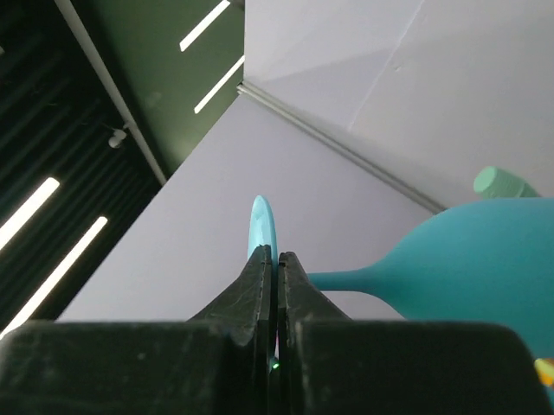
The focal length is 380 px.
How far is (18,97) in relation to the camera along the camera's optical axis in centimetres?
165.6

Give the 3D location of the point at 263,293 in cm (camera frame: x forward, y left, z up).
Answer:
(9.2, 0.3, -2.1)

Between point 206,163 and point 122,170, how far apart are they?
1905 mm

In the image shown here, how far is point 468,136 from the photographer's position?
0.778 m

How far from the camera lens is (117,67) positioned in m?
2.005

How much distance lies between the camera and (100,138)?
2.328 m

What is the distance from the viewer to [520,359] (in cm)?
3.2

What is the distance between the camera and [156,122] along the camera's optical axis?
252.3 cm

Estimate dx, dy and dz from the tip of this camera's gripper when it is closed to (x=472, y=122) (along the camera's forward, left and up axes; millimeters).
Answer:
(594, -394, 189)

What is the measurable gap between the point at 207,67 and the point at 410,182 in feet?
6.877

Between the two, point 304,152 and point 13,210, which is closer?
point 304,152

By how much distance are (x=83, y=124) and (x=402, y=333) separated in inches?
96.00

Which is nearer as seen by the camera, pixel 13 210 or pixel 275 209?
pixel 275 209

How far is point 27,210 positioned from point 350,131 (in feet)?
6.386

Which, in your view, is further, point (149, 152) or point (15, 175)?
point (149, 152)

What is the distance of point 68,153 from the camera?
2.130m

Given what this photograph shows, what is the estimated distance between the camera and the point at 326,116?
3.359 ft

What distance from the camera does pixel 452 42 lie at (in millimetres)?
630

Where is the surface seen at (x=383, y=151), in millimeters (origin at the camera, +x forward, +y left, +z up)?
(997, -284, 149)

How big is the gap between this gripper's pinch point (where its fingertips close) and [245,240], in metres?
0.838

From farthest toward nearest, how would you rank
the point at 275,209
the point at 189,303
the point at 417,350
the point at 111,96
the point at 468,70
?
1. the point at 111,96
2. the point at 275,209
3. the point at 189,303
4. the point at 468,70
5. the point at 417,350

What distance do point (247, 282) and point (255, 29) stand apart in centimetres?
91.4

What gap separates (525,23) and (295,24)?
441mm

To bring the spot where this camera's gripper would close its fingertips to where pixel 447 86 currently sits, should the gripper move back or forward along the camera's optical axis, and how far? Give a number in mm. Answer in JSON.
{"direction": "forward", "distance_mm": 560}

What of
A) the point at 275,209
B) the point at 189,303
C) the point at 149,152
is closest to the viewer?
the point at 189,303

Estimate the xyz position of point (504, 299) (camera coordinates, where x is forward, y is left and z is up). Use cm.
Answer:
(13.3, -8.3, -3.4)

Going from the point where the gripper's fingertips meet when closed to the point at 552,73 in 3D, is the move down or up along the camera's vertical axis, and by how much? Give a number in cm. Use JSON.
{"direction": "up", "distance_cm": 22.6}
